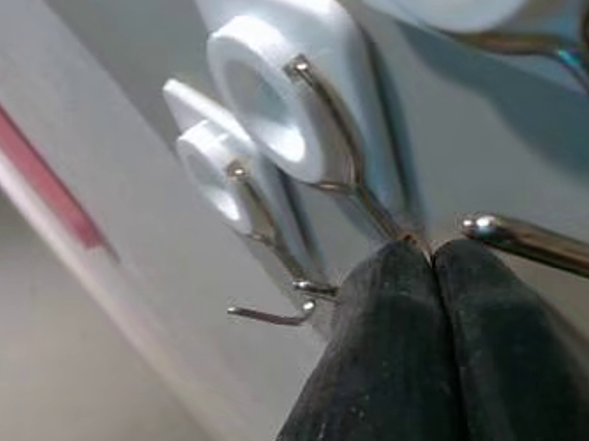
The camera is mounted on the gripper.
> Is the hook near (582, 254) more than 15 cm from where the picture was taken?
no
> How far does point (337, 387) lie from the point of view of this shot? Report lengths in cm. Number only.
6.6
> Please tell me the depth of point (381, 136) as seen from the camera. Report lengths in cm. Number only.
11.0
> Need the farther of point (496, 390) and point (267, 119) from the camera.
point (267, 119)
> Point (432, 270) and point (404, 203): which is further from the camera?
point (404, 203)
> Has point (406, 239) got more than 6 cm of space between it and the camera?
yes
